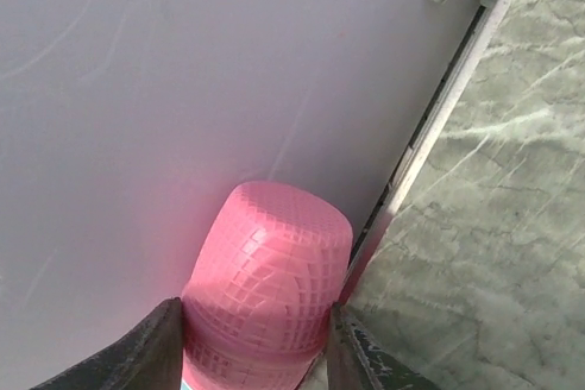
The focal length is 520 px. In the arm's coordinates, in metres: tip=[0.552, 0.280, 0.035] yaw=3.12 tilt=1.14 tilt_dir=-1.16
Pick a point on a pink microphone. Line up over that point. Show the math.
Pink microphone: pixel (262, 289)
Spot straight below the gripper: (261, 315)
Offset right in the picture ≈ 0.016 m
Offset up in the picture ≈ 0.007 m
Picture right, in the arm's axes = (cos(yaw), sin(yaw)) = (cos(3.12), sin(3.12)) = (-1.000, 0.022)
Picture up, in the arm's axes = (-sin(yaw), cos(yaw)) = (-0.022, -1.000)
Move = offset right × picture right + offset up × picture up = 0.016 × (-1.000, 0.022) + 0.007 × (-0.022, -1.000) = (-0.016, -0.007) m
Target = tip + move = (0.552, 0.280) + (-0.016, -0.007) = (0.536, 0.273) m
Distance to move = √((-0.016)² + (-0.007)²) = 0.017 m
Lined up to begin with (within 0.02 m)? 0.017 < 0.02, so yes
